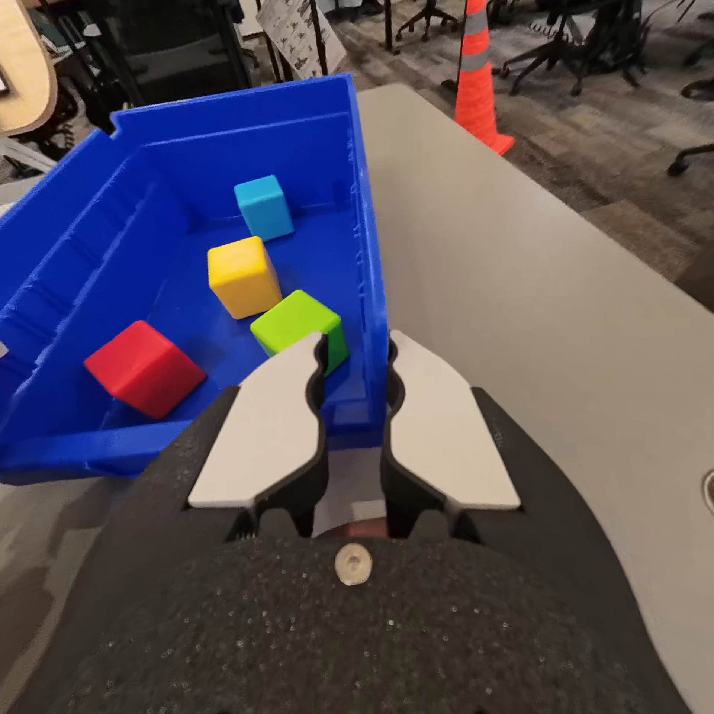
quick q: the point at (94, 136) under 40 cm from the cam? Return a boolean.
true

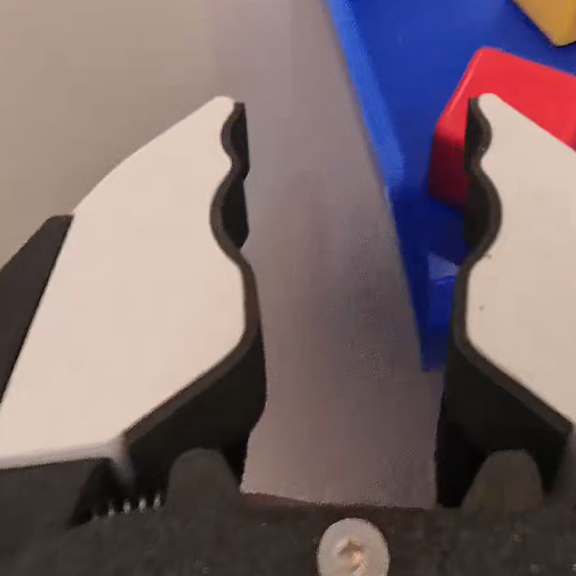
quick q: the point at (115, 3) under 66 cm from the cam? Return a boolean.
true

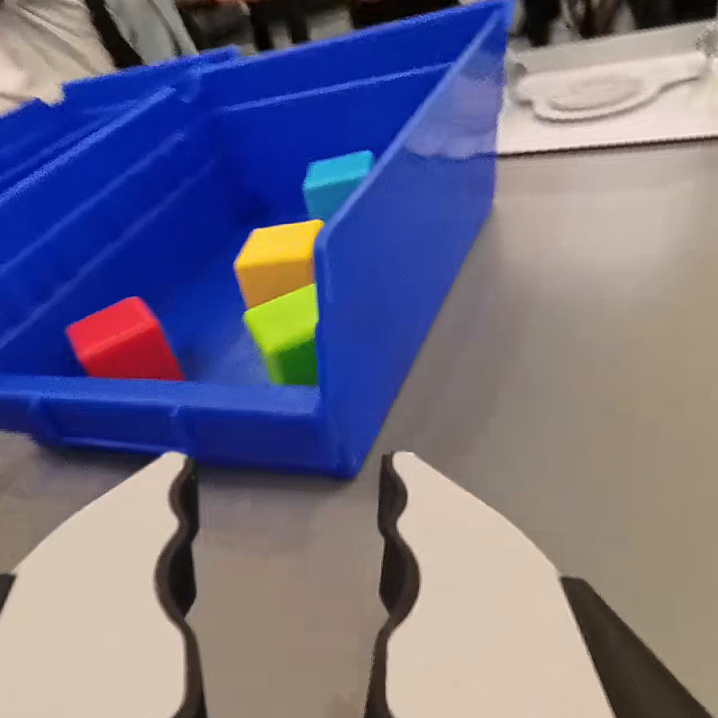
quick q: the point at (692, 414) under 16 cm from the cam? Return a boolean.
false

